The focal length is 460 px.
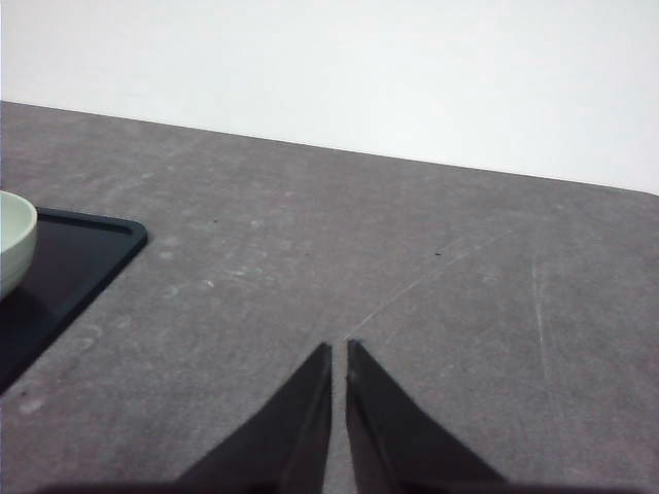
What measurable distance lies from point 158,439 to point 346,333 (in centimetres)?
14.3

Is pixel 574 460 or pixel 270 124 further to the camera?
pixel 270 124

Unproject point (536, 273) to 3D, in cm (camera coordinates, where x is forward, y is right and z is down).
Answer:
(45.6, 19.4, 2.7)

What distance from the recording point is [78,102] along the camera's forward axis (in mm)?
726

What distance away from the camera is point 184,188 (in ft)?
1.740

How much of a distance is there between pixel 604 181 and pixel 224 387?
663 millimetres

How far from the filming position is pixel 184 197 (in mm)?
511

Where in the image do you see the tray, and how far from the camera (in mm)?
(72,270), 364 mm

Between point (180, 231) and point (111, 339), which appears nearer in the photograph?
point (111, 339)

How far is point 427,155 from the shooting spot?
717mm

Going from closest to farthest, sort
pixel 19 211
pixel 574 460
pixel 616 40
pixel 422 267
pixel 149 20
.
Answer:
pixel 574 460
pixel 19 211
pixel 422 267
pixel 616 40
pixel 149 20

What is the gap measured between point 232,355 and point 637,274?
41.4 cm

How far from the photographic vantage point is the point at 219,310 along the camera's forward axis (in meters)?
0.349

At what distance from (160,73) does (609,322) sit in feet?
2.164

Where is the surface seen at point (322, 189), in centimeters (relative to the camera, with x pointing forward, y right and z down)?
(57.5, -1.9, -6.9)

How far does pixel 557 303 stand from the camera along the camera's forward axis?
0.412 meters

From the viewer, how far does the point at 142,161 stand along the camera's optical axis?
0.588 meters

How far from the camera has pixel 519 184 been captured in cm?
67.7
